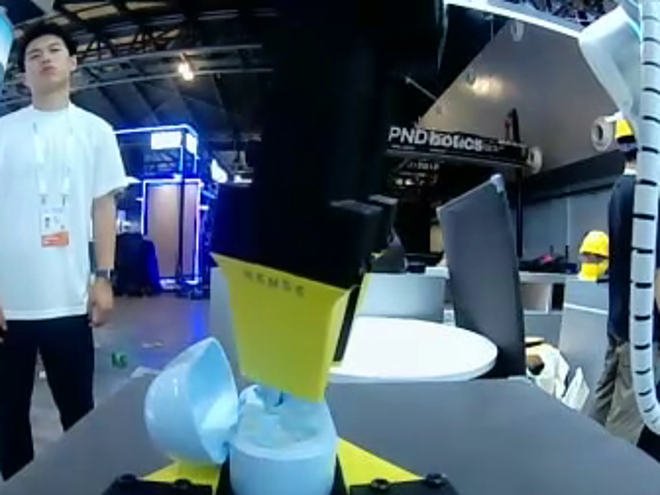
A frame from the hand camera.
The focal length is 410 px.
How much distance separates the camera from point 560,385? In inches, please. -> 47.9
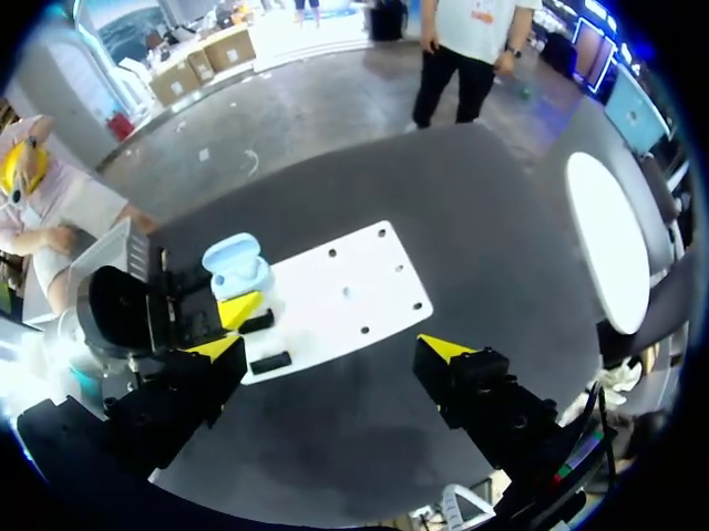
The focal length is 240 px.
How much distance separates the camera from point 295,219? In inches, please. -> 14.8
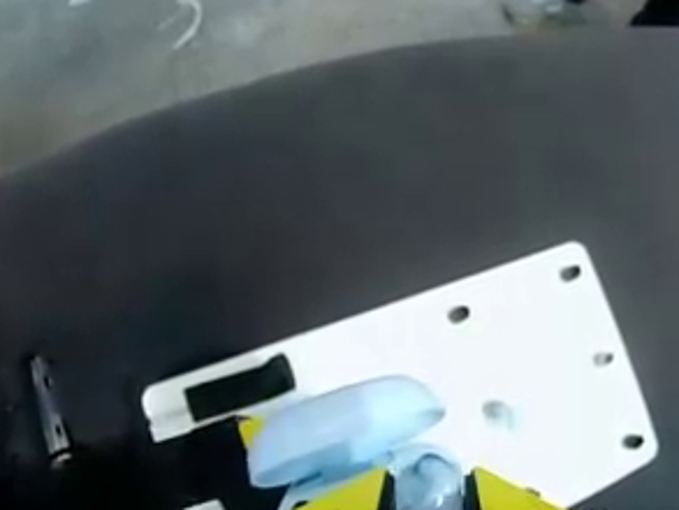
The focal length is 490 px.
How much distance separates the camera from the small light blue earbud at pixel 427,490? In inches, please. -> 4.0
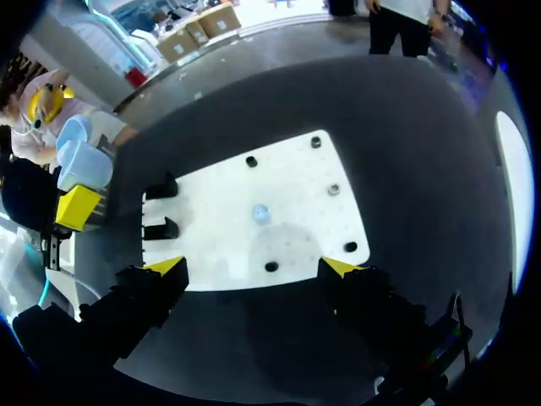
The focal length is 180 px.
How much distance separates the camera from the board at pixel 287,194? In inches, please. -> 7.5
